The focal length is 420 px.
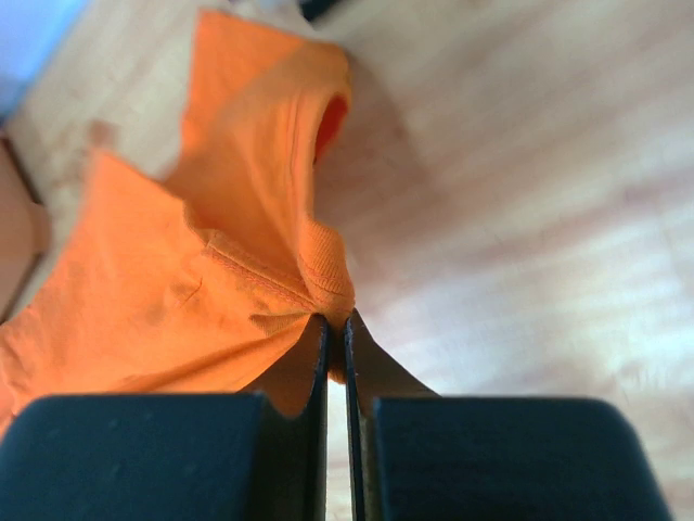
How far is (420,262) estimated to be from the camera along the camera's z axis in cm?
32.2

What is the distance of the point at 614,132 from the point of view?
248mm

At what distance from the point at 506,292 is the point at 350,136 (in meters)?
0.168

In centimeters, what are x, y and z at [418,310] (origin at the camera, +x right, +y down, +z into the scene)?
(5.9, 4.1, 33.0)

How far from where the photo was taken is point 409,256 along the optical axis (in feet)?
1.070

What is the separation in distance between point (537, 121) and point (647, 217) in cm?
8.8

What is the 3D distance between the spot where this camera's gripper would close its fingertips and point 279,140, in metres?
0.176

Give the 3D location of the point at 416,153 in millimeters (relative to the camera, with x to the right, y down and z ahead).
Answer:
(55, -78, 311)

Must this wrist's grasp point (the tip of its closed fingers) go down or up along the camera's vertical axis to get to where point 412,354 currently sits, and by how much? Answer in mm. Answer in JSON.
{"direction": "down", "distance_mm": 57}

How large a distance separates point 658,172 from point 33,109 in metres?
0.704

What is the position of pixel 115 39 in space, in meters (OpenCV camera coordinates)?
(-0.251, -0.242, 0.459)

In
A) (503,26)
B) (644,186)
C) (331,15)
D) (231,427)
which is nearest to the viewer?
(231,427)

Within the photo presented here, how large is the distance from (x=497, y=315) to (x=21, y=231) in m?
0.616

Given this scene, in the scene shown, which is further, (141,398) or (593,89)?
(593,89)

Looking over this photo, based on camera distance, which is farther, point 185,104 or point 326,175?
point 185,104

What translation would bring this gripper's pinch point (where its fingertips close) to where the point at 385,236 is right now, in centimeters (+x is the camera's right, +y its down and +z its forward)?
(3.5, -3.8, 18.5)

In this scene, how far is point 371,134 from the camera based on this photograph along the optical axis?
0.326 meters

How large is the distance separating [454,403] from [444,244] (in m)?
0.286

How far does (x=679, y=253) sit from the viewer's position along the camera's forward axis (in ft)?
0.793

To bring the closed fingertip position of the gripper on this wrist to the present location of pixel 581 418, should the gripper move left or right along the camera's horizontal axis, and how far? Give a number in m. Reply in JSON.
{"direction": "right", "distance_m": 0.020}

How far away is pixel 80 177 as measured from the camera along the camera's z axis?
0.533m

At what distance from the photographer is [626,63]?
0.240m

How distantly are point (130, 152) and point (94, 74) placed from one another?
0.107 m

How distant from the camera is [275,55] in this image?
345 mm

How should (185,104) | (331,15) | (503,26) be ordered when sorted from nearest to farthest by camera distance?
(503,26) < (331,15) < (185,104)

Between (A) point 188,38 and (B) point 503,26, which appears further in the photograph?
(A) point 188,38

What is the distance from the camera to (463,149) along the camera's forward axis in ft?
0.962
